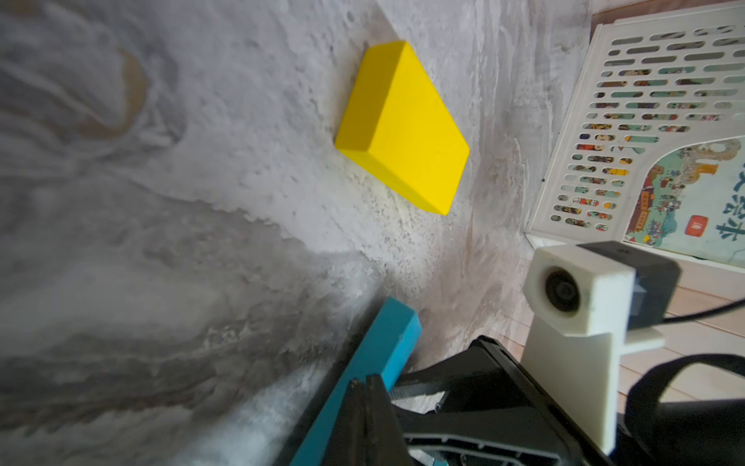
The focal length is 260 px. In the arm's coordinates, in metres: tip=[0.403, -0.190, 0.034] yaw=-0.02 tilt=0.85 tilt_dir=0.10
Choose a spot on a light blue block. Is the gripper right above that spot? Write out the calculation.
Light blue block: at (386, 346)
Where the gripper would land: (333, 360)
Offset right in the picture ≈ 0.017 m
Offset up in the picture ≈ 0.003 m
Picture right, in the arm's axes = (cos(yaw), sin(yaw)) = (cos(-0.02), sin(-0.02)) = (1.000, -0.020)
Picture up, in the arm's axes = (-sin(yaw), cos(yaw)) = (0.020, 1.000)
Move = offset right · picture right + offset up · picture up = 0.017 · (1.000, -0.020) + 0.003 · (0.020, 1.000) = (0.017, 0.003) m
Goal = tip + move = (0.403, -0.190) + (0.017, 0.003) = (0.420, -0.187) m
Length of the move = √(0.017² + 0.003²) = 0.017 m
Lined up (within 0.02 m)? 0.017 < 0.02, so yes
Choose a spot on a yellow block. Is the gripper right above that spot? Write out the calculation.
Yellow block: at (399, 134)
Where the gripper would land: (333, 360)
Offset right in the picture ≈ 0.017 m
Offset up in the picture ≈ 0.080 m
Picture right, in the arm's axes = (cos(yaw), sin(yaw)) = (cos(-0.02), sin(-0.02)) = (1.000, -0.020)
Picture up, in the arm's axes = (-sin(yaw), cos(yaw)) = (0.020, 1.000)
Move = offset right · picture right + offset up · picture up = 0.017 · (1.000, -0.020) + 0.080 · (0.020, 1.000) = (0.019, 0.080) m
Goal = tip + move = (0.403, -0.190) + (0.019, 0.080) = (0.422, -0.110) m
Length of the move = √(0.019² + 0.080²) = 0.082 m
Lined up (within 0.02 m)? 0.082 ≥ 0.02, so no
